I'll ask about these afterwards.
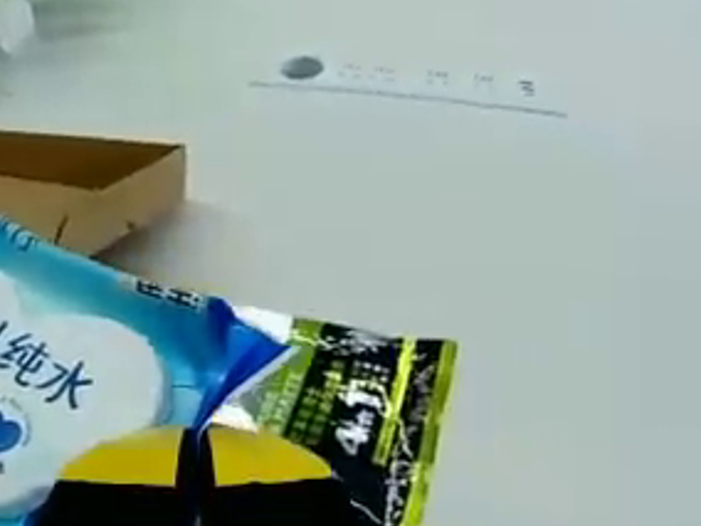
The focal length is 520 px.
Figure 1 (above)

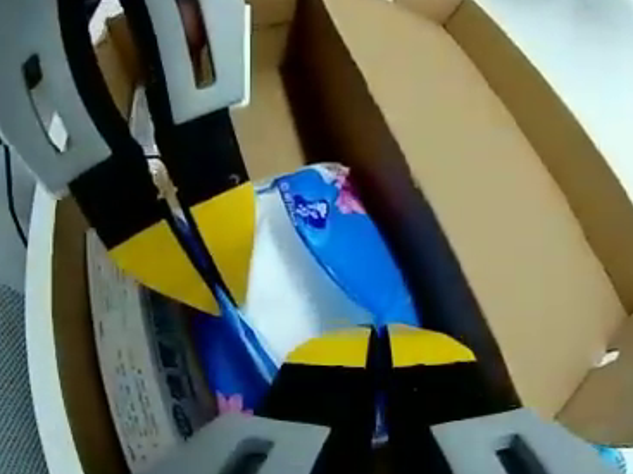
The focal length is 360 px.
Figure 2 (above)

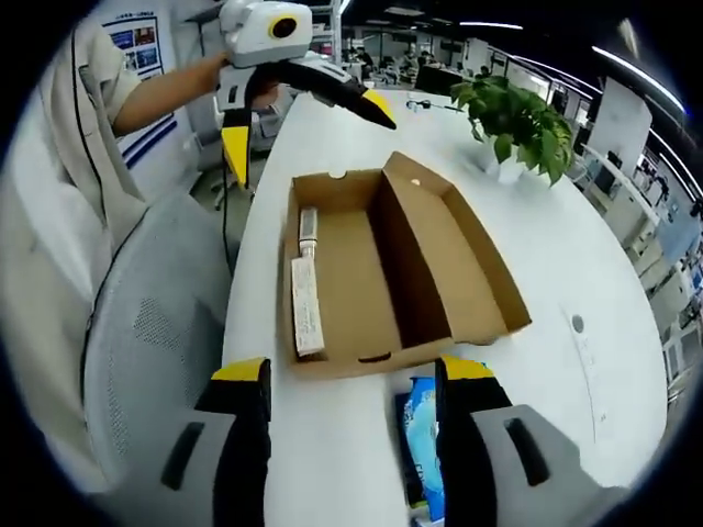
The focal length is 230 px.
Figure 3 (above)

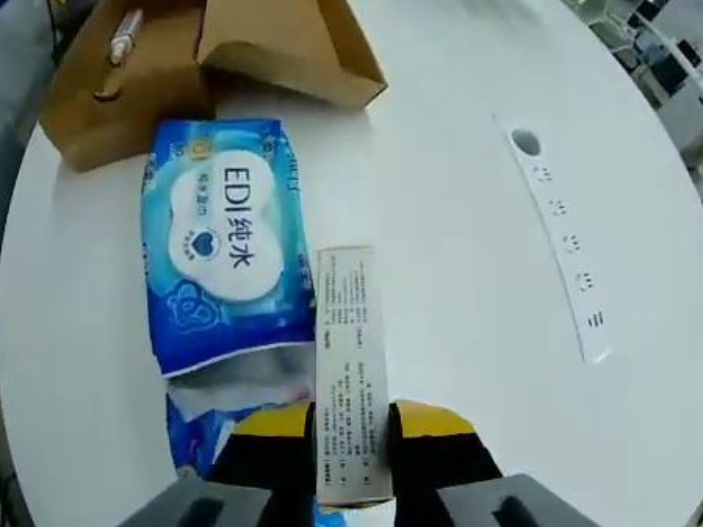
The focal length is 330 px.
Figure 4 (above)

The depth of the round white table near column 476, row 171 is 295 millimeters.
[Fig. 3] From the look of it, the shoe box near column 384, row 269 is 343 millimeters from the camera.
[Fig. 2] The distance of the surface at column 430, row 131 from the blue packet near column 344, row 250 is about 68 millimeters.
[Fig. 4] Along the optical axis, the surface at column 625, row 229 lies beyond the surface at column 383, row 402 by 203 millimeters.
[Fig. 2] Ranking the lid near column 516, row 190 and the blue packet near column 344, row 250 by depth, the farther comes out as the lid.
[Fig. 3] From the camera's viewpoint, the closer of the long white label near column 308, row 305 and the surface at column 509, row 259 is the long white label near column 308, row 305.
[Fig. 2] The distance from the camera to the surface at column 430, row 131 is 156 millimeters.
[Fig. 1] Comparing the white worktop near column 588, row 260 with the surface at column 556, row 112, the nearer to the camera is the white worktop near column 588, row 260.
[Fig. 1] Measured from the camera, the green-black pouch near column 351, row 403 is 264 millimeters away.
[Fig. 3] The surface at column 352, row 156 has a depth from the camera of 577 millimeters.
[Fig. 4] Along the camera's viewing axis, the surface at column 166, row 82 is 188 millimeters out.
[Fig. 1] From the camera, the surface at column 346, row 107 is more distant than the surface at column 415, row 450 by 176 millimeters.
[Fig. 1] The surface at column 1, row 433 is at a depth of 114 millimeters.
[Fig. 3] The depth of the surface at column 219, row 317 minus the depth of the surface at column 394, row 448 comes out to 131 millimeters.
